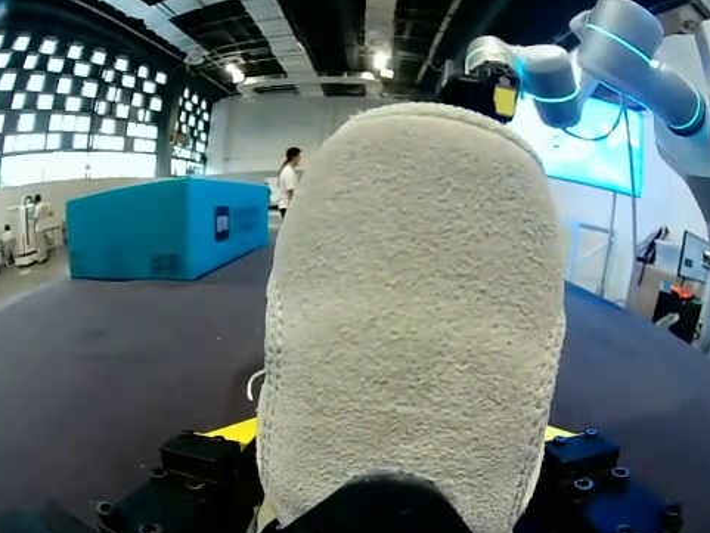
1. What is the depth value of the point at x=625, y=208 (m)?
It's roughly 2.288 metres from the lens.
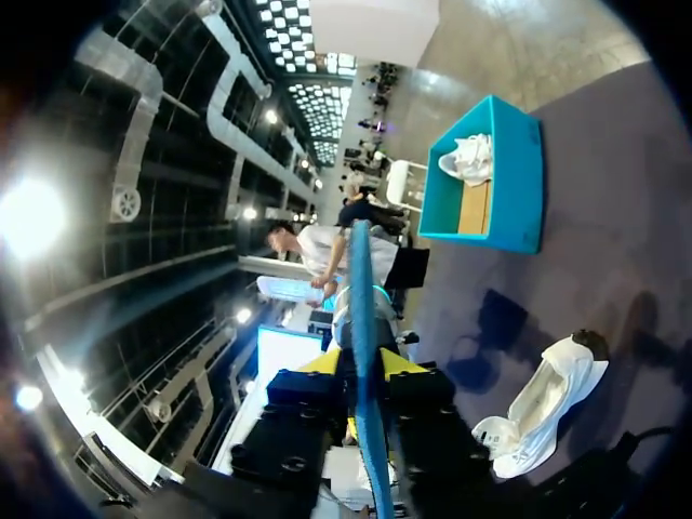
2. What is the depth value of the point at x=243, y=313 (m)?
It's roughly 5.848 metres from the lens.
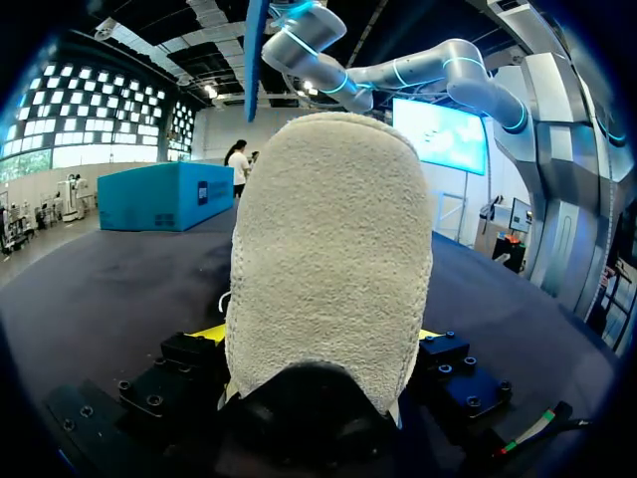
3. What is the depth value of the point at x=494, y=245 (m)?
It's roughly 1.921 metres from the lens.
